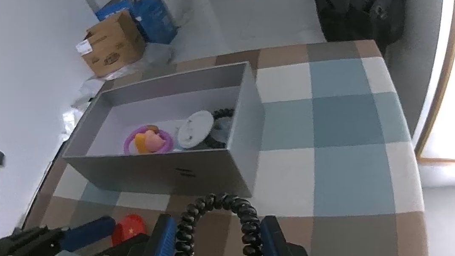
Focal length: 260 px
Q: Would you mind estimating how wide the white round lid located at (x=195, y=128) is in cm? Roughly is fine. Just the number.
A: 4
Q: How far away does the white round lid located at (x=195, y=128) sit from the point where this was shot in cm? Roughly is fine. Just the number.
A: 24
Q: How far off is the grey box located at (x=89, y=141) from whoever took this picture in cm? Roughly is fine. Just the number.
A: 27
